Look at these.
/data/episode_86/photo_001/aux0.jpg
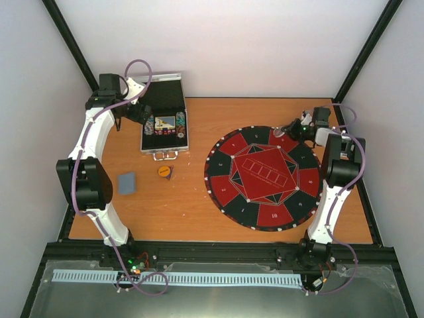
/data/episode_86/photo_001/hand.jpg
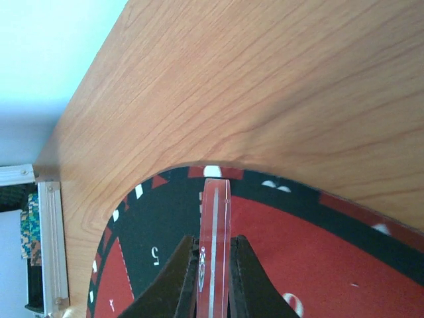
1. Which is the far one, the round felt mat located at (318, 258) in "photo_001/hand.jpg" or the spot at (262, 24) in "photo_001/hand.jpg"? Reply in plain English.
Of the round felt mat located at (318, 258) in "photo_001/hand.jpg" and the spot at (262, 24) in "photo_001/hand.jpg", the more remote from the camera is the spot at (262, 24) in "photo_001/hand.jpg".
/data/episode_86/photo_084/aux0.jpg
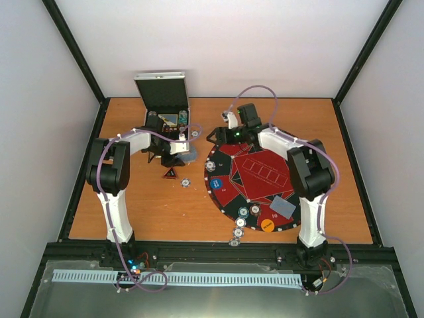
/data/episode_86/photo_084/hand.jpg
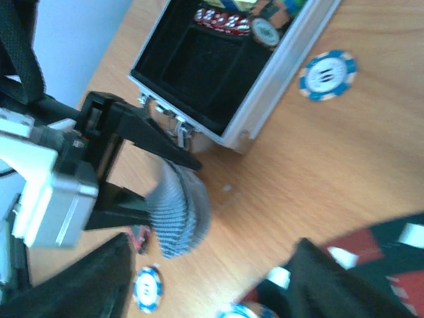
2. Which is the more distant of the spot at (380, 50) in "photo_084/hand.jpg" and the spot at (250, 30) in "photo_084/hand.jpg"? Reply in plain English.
Of the spot at (380, 50) in "photo_084/hand.jpg" and the spot at (250, 30) in "photo_084/hand.jpg", the more remote from the camera is the spot at (250, 30) in "photo_084/hand.jpg".
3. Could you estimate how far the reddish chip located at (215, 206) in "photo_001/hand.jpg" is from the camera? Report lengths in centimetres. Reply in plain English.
The reddish chip located at (215, 206) in "photo_001/hand.jpg" sits 9.2 centimetres from the camera.
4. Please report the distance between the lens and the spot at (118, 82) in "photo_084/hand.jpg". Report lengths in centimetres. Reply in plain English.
From the lens, the spot at (118, 82) in "photo_084/hand.jpg" is about 42.6 centimetres away.
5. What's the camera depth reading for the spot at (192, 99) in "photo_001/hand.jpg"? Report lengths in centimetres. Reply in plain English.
The spot at (192, 99) in "photo_001/hand.jpg" sits 16.7 centimetres from the camera.
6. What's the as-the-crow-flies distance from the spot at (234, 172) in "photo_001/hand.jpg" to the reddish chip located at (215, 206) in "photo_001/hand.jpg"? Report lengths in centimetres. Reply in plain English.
The distance separating the spot at (234, 172) in "photo_001/hand.jpg" and the reddish chip located at (215, 206) in "photo_001/hand.jpg" is roughly 4.5 centimetres.
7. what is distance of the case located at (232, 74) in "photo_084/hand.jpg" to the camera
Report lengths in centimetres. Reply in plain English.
Judging by eye, the case located at (232, 74) in "photo_084/hand.jpg" is 23.5 centimetres from the camera.
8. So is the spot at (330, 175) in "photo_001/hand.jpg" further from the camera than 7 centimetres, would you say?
Yes
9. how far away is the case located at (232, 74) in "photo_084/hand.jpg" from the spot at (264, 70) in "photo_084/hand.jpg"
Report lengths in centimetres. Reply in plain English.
The direct distance between the spot at (264, 70) in "photo_084/hand.jpg" and the case located at (232, 74) in "photo_084/hand.jpg" works out to 4.9 centimetres.
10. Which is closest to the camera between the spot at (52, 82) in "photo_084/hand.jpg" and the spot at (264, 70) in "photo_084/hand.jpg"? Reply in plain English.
Looking at the spot at (52, 82) in "photo_084/hand.jpg" and the spot at (264, 70) in "photo_084/hand.jpg", what sits nearer the lens is the spot at (264, 70) in "photo_084/hand.jpg".
